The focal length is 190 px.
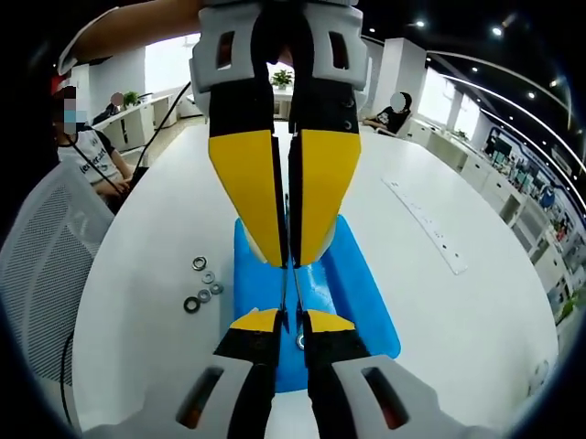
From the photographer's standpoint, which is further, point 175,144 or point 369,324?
point 175,144

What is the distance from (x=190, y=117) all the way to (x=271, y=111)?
501.9 cm

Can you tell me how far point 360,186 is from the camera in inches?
15.26

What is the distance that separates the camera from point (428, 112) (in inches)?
128.54

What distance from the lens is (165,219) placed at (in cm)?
25.6

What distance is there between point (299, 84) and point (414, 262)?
28.3 centimetres

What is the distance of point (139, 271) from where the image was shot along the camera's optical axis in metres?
0.183

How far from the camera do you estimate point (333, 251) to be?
0.231 m

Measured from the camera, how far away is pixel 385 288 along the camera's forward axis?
213mm

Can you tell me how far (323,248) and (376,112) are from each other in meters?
4.606

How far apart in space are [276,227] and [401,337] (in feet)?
0.670

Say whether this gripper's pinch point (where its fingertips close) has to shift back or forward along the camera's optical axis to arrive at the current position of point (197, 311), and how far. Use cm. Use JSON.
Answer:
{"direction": "forward", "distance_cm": 4.2}

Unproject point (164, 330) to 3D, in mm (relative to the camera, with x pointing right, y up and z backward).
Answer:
(-133, -110, -142)

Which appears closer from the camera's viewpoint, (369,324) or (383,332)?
(383,332)

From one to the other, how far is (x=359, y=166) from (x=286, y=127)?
1.126 ft

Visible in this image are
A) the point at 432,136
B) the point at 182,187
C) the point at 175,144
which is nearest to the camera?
the point at 182,187

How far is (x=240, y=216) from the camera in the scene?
6.2 centimetres

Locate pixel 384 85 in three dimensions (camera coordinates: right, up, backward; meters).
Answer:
(1.915, 2.967, -3.042)

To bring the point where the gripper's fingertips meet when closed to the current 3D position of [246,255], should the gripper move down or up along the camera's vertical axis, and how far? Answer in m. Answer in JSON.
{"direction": "up", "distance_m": 0.032}

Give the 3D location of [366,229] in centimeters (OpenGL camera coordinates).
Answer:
(11.3, -0.9, -29.1)

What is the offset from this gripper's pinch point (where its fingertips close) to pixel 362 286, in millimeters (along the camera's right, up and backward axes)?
(60, 2, -44)

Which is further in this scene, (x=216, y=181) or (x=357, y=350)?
(x=216, y=181)

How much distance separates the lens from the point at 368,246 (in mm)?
264

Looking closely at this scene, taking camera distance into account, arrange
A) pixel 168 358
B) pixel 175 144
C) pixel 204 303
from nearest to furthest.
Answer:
1. pixel 168 358
2. pixel 204 303
3. pixel 175 144

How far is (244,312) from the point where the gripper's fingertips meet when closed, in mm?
45

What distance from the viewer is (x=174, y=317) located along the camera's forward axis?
0.155 metres

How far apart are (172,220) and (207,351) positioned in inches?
7.90
